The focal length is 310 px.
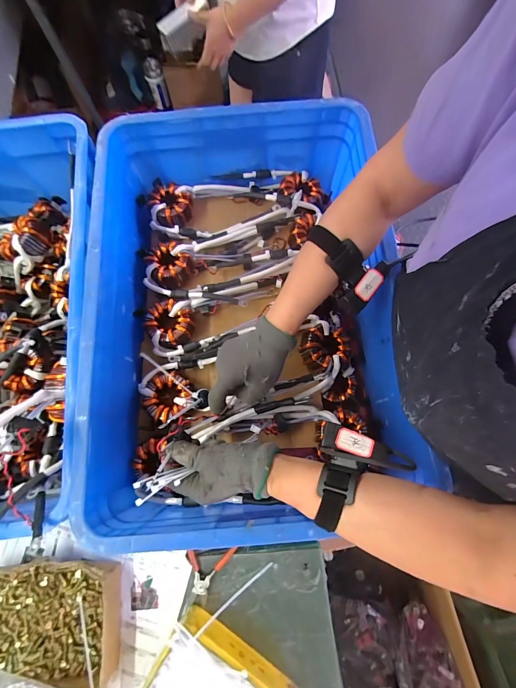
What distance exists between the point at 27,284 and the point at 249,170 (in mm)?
453

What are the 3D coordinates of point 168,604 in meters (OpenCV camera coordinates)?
(-0.137, 0.401, 0.454)

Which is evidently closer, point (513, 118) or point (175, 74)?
point (513, 118)

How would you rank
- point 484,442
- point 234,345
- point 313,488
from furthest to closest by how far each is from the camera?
1. point 234,345
2. point 313,488
3. point 484,442

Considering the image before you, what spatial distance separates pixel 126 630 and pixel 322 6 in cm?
140.4

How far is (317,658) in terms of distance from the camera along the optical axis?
436 mm

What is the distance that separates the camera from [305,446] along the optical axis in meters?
0.48

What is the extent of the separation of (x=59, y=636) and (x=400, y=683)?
964 millimetres

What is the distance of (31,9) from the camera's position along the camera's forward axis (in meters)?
1.09

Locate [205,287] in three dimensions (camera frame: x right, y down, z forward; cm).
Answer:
(-9.0, -9.5, 53.0)

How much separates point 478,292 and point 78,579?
2.040ft

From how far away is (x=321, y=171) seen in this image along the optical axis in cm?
60.6

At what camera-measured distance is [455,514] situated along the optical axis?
0.25 metres

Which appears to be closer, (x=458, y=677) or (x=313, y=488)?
(x=313, y=488)

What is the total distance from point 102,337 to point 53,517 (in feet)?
0.81

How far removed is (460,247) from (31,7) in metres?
1.63

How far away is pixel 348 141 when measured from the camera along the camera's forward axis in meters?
0.54

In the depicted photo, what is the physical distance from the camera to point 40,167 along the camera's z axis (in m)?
0.58

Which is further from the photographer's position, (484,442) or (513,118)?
(513,118)

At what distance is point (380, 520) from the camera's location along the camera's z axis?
26.7 centimetres

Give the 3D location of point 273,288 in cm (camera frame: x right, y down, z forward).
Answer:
(2.7, -9.7, 55.0)

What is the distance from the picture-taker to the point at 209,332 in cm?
55.2

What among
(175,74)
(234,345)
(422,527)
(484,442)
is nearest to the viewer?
(484,442)
